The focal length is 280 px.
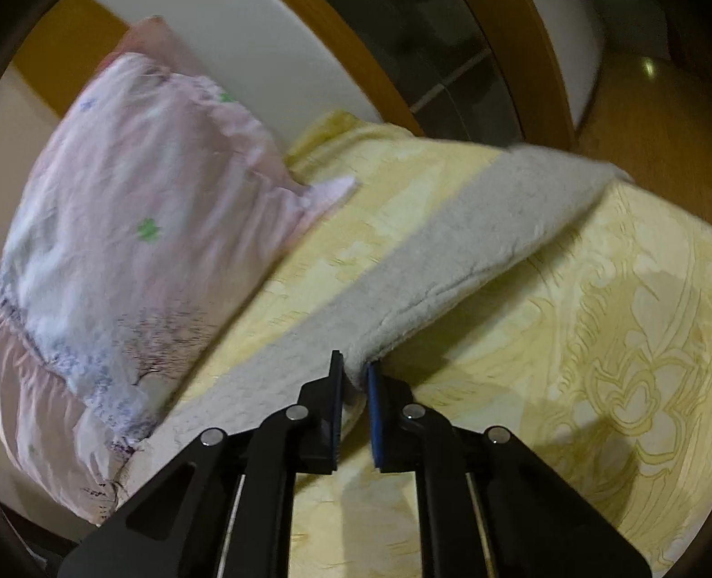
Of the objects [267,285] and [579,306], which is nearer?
[579,306]

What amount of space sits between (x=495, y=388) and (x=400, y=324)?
2.01 inches

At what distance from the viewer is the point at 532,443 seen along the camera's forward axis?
0.081 meters

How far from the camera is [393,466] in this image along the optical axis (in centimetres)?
6.6

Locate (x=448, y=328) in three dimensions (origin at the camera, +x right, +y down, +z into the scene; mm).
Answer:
(46, 20, 133)

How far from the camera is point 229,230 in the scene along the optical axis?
0.249 metres

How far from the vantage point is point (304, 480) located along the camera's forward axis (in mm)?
129

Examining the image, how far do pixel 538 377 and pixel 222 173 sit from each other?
30.6 cm

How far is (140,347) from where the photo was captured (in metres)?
0.228

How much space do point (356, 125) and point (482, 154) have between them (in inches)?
10.57

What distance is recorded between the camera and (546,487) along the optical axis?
1.71 inches

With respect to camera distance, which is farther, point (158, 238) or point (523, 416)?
point (158, 238)

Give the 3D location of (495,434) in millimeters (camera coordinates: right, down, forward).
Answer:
(40, 41, 64)

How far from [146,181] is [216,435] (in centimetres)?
25.6

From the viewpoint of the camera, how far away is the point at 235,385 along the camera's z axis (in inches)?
7.46

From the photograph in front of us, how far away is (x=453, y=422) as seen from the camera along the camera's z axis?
10.6cm

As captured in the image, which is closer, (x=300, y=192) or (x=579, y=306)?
(x=579, y=306)

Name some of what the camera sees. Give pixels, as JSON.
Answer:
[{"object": "yellow patterned sheet", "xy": [605, 358]}]
